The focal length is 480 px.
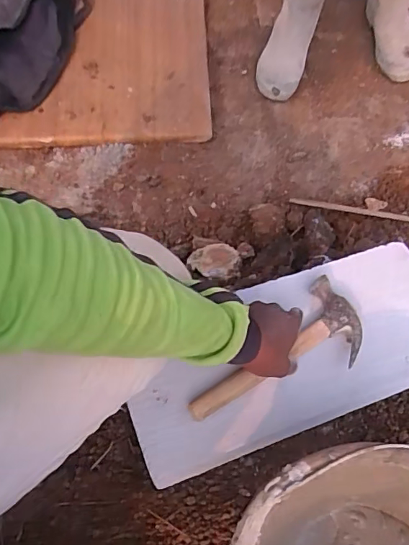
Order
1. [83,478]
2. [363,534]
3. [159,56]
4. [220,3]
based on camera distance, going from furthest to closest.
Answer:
[220,3], [159,56], [83,478], [363,534]

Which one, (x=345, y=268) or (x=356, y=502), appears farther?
(x=345, y=268)

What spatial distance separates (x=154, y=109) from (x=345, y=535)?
0.978 m

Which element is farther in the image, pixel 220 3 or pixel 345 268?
pixel 220 3

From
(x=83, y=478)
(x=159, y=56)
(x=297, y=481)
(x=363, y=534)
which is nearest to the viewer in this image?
(x=297, y=481)

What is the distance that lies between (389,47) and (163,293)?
1.086m

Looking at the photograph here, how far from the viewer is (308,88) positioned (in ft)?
3.908

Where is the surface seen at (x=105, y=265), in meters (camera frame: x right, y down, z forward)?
(-0.068, -0.003, 0.353)

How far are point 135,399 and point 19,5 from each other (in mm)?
973

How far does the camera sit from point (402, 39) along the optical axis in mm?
1193

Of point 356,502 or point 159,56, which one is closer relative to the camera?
point 356,502

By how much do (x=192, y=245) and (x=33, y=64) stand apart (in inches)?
21.82

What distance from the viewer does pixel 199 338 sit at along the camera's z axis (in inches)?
17.16

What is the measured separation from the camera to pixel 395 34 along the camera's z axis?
1198mm

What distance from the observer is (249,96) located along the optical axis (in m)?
1.201

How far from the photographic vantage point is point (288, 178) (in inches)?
42.66

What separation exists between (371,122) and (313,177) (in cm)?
21.9

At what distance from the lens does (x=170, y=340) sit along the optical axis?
0.408 metres

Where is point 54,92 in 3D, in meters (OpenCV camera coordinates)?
(-0.329, -0.391, 1.199)

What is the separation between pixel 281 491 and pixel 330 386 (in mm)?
216

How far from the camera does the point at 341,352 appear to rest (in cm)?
61.0

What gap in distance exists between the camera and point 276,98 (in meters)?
1.166

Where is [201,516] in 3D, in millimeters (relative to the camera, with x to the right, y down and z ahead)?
(-4, 296, 552)
